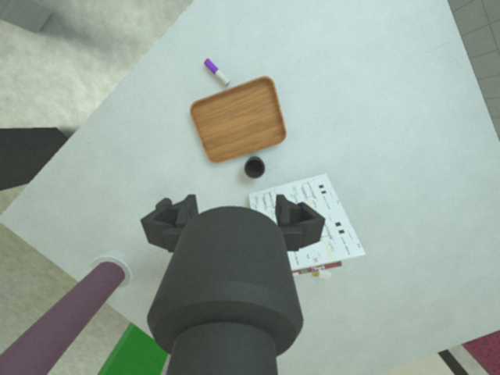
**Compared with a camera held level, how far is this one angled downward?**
Approx. 71°.

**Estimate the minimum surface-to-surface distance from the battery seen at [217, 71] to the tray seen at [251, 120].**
Approx. 0.6 cm.

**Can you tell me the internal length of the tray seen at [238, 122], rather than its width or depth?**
Approx. 13.3 cm.

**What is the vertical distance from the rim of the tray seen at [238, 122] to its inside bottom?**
Approx. 1.0 cm.

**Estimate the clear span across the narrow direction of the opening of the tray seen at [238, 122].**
Approx. 9.7 cm.

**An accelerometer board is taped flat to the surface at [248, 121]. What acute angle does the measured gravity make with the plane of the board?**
Approx. 90°.

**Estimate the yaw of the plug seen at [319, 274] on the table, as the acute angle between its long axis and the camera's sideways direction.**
Approx. 6°.

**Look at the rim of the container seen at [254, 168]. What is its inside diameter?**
Approx. 2.9 cm.

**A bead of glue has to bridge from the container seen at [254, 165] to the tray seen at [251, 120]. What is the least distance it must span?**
Approx. 0.7 cm.

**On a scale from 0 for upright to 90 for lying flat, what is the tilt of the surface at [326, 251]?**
Approx. 37°.

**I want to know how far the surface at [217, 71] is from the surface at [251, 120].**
Approx. 8.6 cm.

